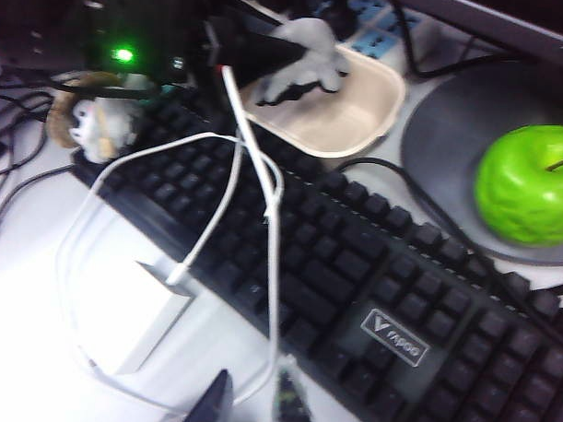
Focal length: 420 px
Q1. Compared with the point at x=558, y=163, is the point at x=267, y=357 farther from the camera?
a) Yes b) No
A1. a) Yes

Q2. What is the direct line distance between the point at x=558, y=163 and the point at x=204, y=367?
a) 6.4 cm b) 13.2 cm c) 27.2 cm
A2. c) 27.2 cm

Q3. How long would a straight line from the point at x=299, y=221 to the point at x=167, y=162 be?
a) 13.2 cm b) 9.1 cm c) 27.6 cm d) 19.1 cm
A3. a) 13.2 cm

